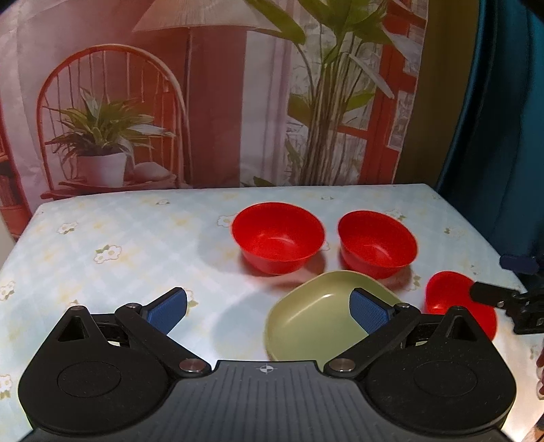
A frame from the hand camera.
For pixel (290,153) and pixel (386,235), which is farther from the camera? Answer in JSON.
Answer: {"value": "pixel (290,153)"}
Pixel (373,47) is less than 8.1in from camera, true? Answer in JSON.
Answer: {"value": false}
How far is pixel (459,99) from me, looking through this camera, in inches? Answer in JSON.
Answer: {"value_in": 18.4}
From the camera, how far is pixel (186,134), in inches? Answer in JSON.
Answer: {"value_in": 18.0}
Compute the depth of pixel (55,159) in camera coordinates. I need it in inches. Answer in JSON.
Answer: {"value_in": 16.9}
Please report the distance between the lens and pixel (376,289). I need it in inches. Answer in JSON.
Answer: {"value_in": 9.3}
